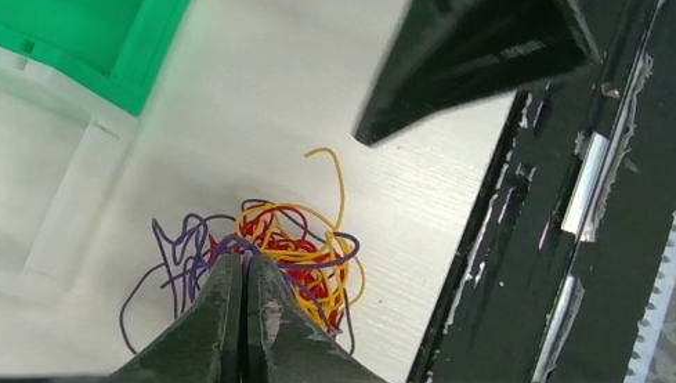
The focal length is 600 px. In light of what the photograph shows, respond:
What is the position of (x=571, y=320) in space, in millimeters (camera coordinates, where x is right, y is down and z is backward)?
(144, 81, -397)

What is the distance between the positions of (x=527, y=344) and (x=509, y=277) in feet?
0.141

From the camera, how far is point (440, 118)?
1.338 feet

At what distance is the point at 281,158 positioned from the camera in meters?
0.387

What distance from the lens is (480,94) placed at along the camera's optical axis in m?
0.207

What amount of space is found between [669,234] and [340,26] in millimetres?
252

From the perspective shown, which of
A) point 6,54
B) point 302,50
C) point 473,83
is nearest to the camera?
point 473,83

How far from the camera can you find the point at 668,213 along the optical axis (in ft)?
1.373

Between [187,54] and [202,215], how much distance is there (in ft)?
0.354

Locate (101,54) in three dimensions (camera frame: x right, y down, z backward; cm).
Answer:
(-15.6, -9.1, -37.6)

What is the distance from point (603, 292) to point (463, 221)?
9.7 cm

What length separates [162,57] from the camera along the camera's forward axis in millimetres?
358

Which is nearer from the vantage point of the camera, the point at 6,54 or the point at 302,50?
the point at 6,54

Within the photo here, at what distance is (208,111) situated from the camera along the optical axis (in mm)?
384

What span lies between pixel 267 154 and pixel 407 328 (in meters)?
0.141

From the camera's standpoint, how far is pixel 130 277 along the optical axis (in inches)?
14.25

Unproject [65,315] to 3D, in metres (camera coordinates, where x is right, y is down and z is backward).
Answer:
(-0.170, 0.078, -0.352)

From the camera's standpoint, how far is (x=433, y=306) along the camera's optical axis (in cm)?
39.0

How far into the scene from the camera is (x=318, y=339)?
0.092 metres

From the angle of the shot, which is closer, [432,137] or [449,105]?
[449,105]

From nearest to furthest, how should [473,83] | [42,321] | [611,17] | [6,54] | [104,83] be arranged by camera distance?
[473,83], [6,54], [104,83], [42,321], [611,17]

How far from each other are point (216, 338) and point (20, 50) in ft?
0.890
